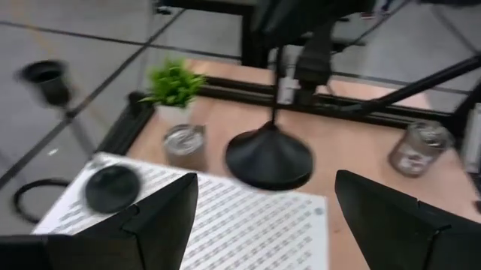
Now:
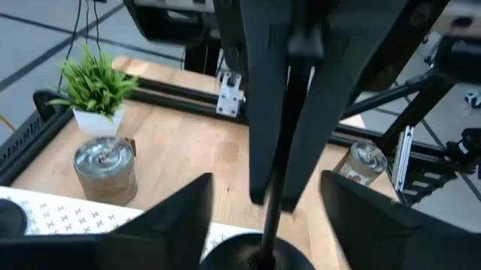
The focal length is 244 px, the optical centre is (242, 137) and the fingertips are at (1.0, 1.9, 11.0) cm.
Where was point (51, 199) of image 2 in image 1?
[155, 166]
